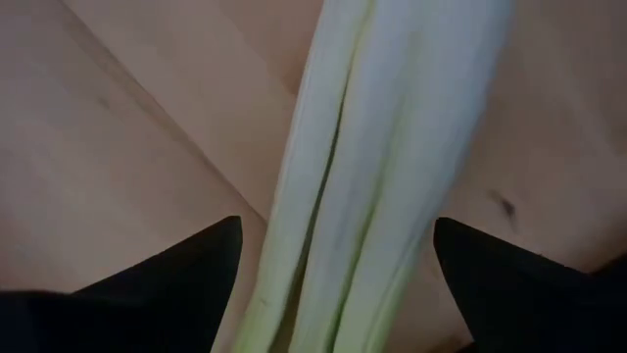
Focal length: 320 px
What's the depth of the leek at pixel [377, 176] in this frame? Estimated at 10.9 centimetres.
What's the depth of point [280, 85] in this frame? Estimated at 13.9 centimetres.
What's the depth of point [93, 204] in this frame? Estimated at 15.3 centimetres.
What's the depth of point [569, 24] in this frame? Estimated at 13.3 centimetres.
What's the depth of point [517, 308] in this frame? Estimated at 7.2 centimetres.
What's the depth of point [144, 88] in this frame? Estimated at 13.9 centimetres.
